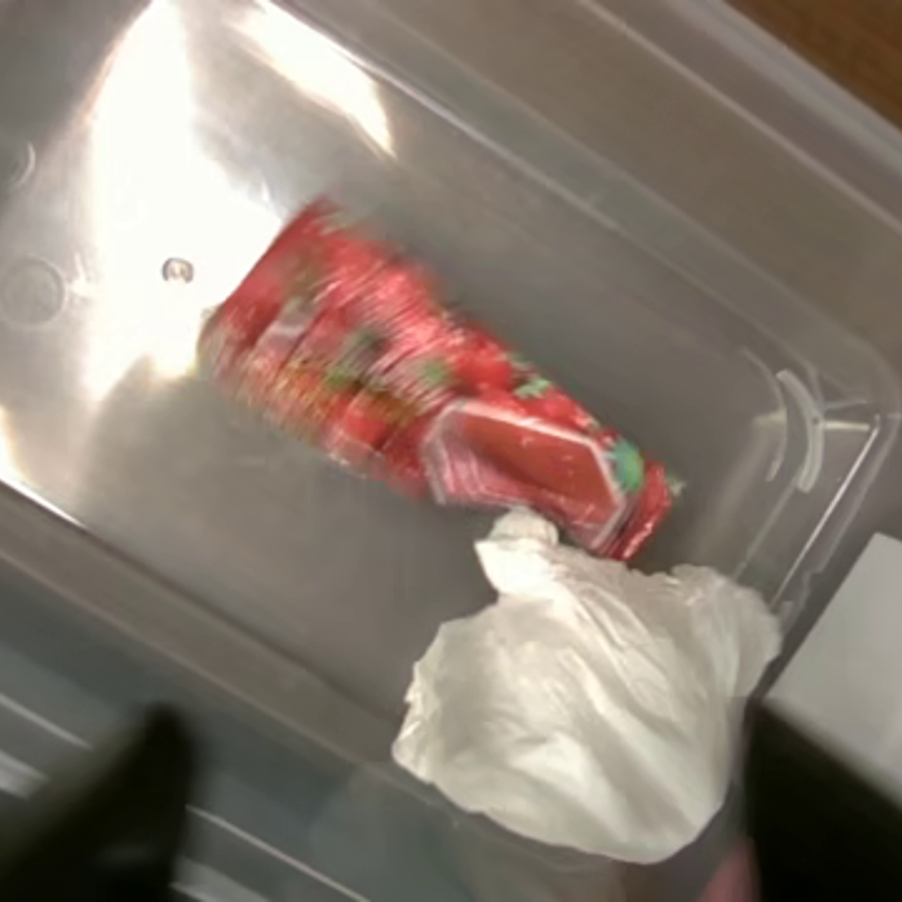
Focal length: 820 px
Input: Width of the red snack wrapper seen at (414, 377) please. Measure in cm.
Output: 5.0 cm
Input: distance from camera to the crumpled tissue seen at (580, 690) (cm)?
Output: 20.3 cm
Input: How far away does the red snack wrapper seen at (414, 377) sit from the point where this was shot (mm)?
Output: 228 mm
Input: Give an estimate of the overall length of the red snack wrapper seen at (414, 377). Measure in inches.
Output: 5.4 in
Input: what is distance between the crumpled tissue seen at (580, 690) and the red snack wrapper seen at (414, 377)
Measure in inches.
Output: 3.7 in
